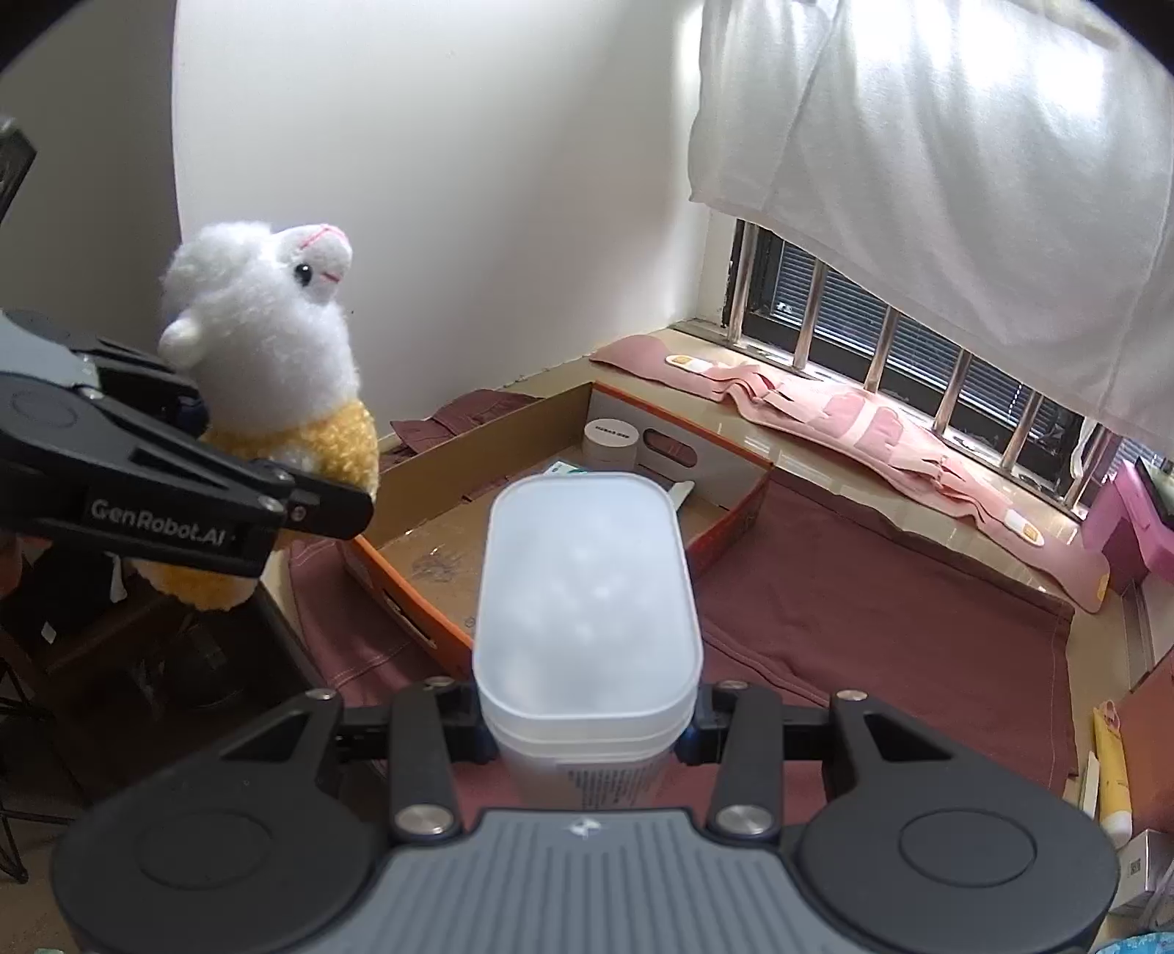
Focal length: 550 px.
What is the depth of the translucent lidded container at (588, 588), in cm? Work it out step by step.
Real span ≈ 3.9 cm
Opposite edges: (473, 639), (701, 639)
Span in pixels = 701 - 473 = 228 px
Depth = focal length × real span / span in pixels = 550 × 3.9 / 228 = 9.4 cm
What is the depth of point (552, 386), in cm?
74.3
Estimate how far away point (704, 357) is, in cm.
86.8
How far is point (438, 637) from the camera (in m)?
0.332
